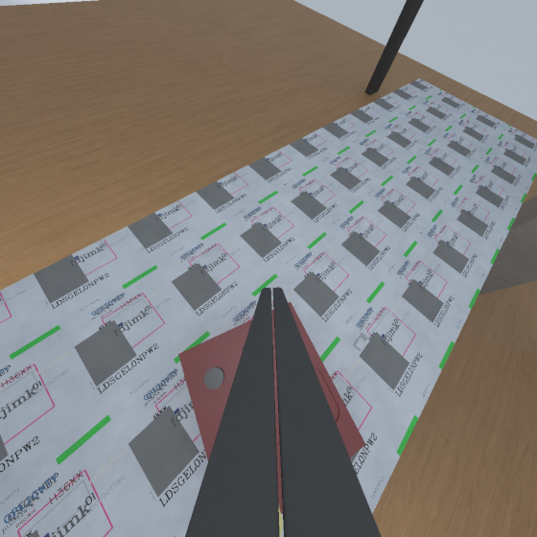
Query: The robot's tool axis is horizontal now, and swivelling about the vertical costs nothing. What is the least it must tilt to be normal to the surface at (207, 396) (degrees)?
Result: roughly 90 degrees
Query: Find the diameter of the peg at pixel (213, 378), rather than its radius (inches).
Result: roughly 1.0 in
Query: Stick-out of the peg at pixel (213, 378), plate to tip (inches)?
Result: roughly 0.6 in
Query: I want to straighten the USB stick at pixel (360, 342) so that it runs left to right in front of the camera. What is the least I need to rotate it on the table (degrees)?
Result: roughly 47 degrees
